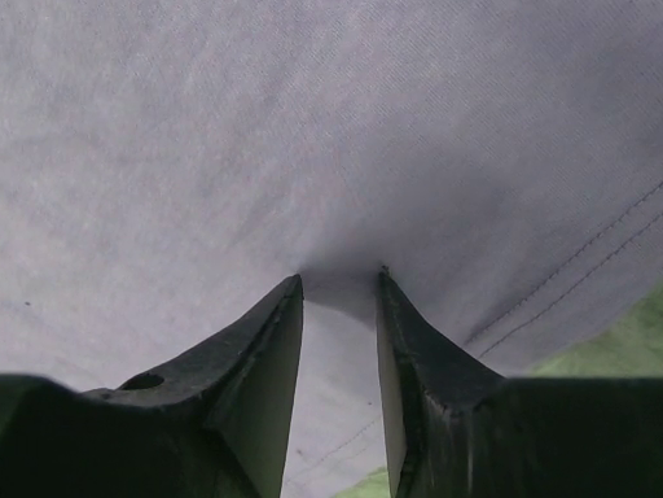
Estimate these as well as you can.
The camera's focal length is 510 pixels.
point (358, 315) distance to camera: 15.9 centimetres.
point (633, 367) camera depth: 15.1 centimetres.
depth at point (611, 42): 9.8 centimetres.
